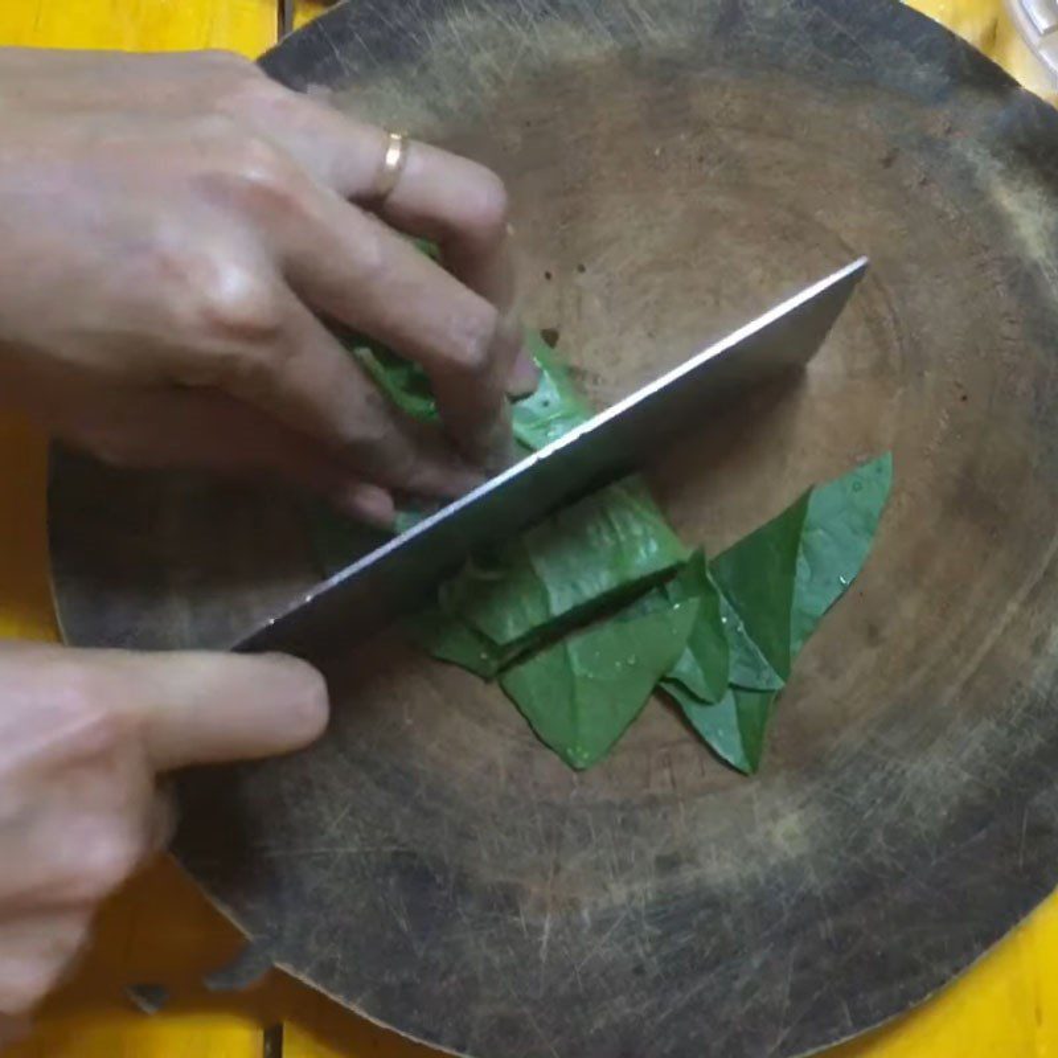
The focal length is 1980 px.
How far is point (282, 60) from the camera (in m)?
0.581
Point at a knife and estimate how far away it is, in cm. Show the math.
Position in the image: (557, 475)
Endpoints: (240, 650), (864, 269)
Size in the image = sqrt((864 - 240)^2 + (650 - 269)^2) = 731 px
Physical size ≈ 19.4 cm
Distance = focal length * physical size / size in the image = 1980 * 19.4 / 731 = 52.5 cm
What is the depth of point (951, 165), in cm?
57.0
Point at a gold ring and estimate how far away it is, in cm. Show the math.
Position in the image: (390, 165)
Endpoints: (378, 201), (401, 134)
Size in the image = sqrt((401 - 378)^2 + (201 - 134)^2) = 71 px
Physical size ≈ 1.7 cm
Distance = focal length * physical size / size in the image = 1980 * 1.7 / 71 = 47.4 cm
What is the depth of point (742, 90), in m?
0.576
